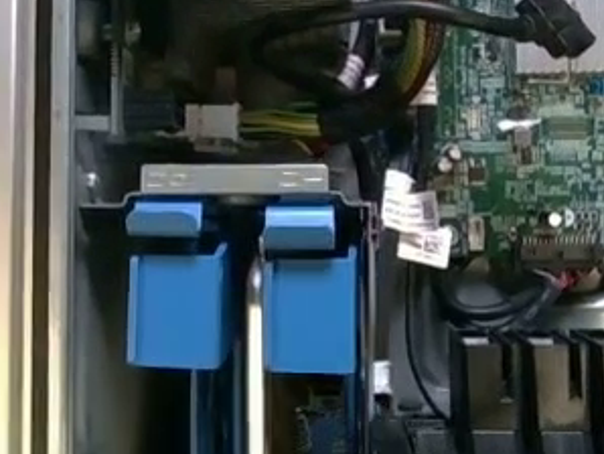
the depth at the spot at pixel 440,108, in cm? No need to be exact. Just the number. 32
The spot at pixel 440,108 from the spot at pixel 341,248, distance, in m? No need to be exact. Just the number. 0.15
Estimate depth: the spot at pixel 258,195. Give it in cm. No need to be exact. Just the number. 19
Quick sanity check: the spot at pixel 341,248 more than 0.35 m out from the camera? No
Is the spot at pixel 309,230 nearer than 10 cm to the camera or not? No
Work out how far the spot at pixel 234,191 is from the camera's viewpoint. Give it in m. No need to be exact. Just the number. 0.19
